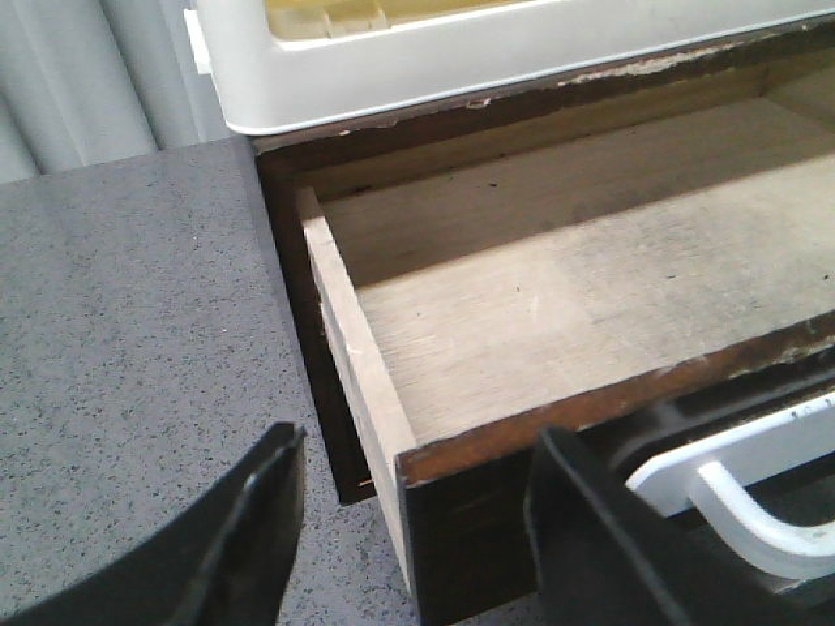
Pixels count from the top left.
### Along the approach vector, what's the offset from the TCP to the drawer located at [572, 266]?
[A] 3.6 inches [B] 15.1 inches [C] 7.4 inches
[C] 7.4 inches

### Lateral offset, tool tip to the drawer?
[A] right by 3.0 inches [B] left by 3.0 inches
[A] right by 3.0 inches

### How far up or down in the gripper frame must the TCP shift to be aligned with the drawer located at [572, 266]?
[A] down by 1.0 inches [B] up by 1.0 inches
[A] down by 1.0 inches

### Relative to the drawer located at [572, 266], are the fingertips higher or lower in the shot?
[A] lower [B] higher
[A] lower

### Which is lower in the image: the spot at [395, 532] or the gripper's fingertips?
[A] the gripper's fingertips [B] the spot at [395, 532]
[B] the spot at [395, 532]

